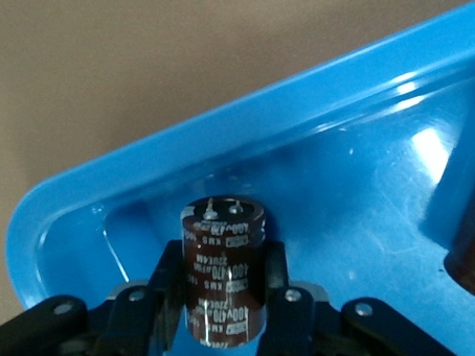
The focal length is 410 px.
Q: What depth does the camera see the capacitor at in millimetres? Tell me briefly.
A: I'd estimate 134 mm.
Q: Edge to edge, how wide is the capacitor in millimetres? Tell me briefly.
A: Just about 27 mm.
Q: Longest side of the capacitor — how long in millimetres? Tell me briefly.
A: My estimate is 51 mm.
